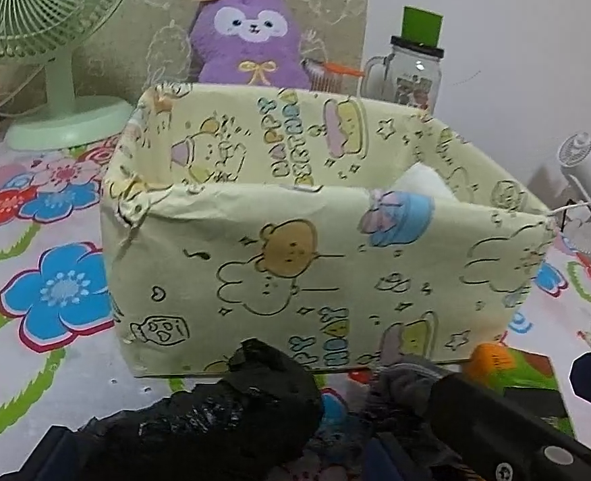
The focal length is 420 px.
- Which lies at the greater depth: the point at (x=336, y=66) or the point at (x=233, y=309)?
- In terms of distance to the camera, between the point at (x=336, y=66) and the point at (x=233, y=309) the larger belongs to the point at (x=336, y=66).
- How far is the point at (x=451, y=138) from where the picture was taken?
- The point at (x=451, y=138) appears at a camera distance of 254 mm.
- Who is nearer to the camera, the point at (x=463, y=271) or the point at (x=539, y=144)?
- The point at (x=463, y=271) and the point at (x=539, y=144) differ in depth, and the closer of them is the point at (x=463, y=271).
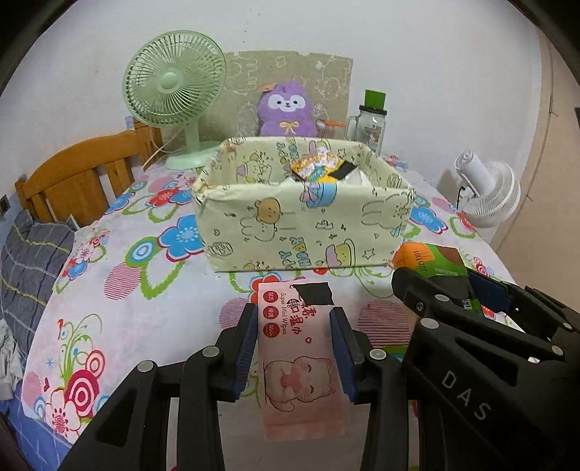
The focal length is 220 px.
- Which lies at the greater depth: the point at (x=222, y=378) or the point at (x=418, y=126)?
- In terms of distance to the camera, between the point at (x=222, y=378) and the point at (x=418, y=126) the larger belongs to the point at (x=418, y=126).
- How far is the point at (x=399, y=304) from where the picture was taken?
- The point at (x=399, y=304) appears at a camera distance of 203 mm.
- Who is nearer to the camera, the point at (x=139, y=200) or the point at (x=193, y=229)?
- The point at (x=139, y=200) and the point at (x=193, y=229) differ in depth, and the closer of them is the point at (x=193, y=229).
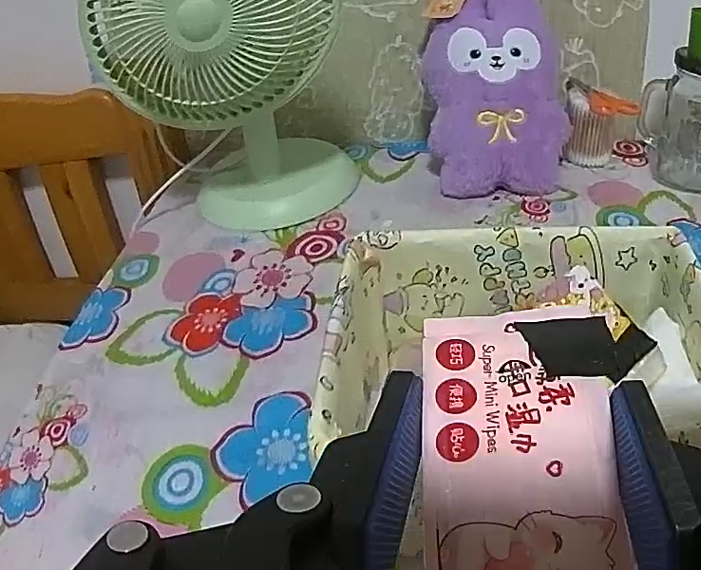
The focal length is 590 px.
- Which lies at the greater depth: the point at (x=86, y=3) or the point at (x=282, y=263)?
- In terms of distance to the camera, between the point at (x=86, y=3) and the point at (x=282, y=263) the larger belongs to the point at (x=282, y=263).
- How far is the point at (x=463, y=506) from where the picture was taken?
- The point at (x=463, y=506) appears at a camera distance of 106 mm.
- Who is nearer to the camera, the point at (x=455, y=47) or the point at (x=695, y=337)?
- The point at (x=455, y=47) and the point at (x=695, y=337) differ in depth, and the closer of them is the point at (x=695, y=337).
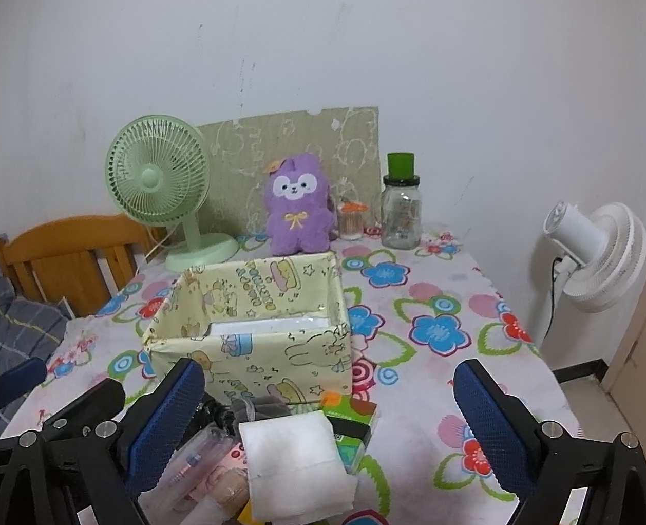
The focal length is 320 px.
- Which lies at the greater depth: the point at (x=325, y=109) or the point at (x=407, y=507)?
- In terms of distance to the camera, between the point at (x=325, y=109) and the point at (x=407, y=507) the larger belongs to the point at (x=325, y=109).
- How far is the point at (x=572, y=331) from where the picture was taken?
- The point at (x=572, y=331) appears at a camera distance of 885 mm.
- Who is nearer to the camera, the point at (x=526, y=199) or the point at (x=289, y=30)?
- The point at (x=526, y=199) and the point at (x=289, y=30) differ in depth, and the closer of them is the point at (x=289, y=30).
